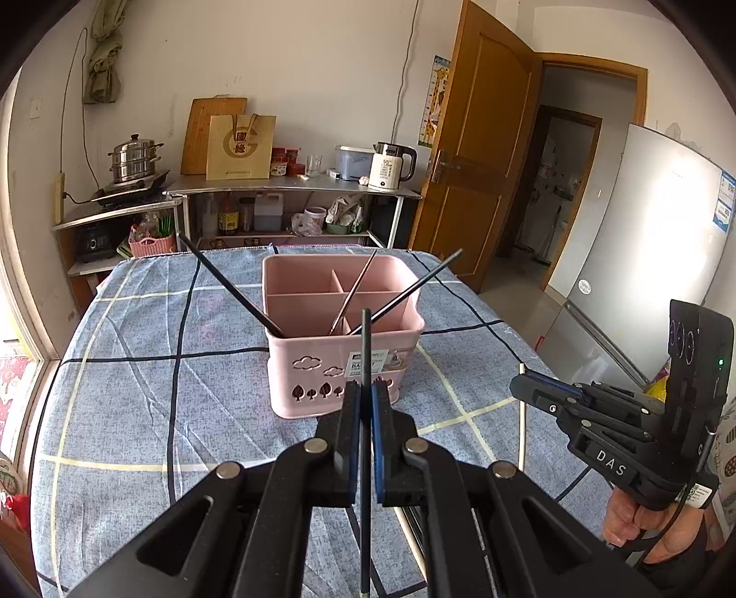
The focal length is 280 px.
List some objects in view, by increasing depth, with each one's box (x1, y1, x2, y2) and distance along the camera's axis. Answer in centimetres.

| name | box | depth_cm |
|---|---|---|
| pink plastic basket | [263, 254, 425, 419] | 24.8 |
| small pink basket | [129, 233, 176, 257] | 92.8 |
| beige paper bag | [207, 114, 276, 180] | 102.4 |
| wooden cutting board | [181, 96, 247, 175] | 111.1 |
| white electric kettle | [368, 142, 417, 190] | 114.9 |
| brown wooden door | [409, 0, 541, 292] | 117.5 |
| clear plastic container | [201, 193, 218, 238] | 125.1 |
| clear plastic container | [335, 146, 375, 180] | 131.9 |
| clear plastic container | [238, 196, 255, 232] | 133.3 |
| clear plastic container | [253, 193, 284, 232] | 137.1 |

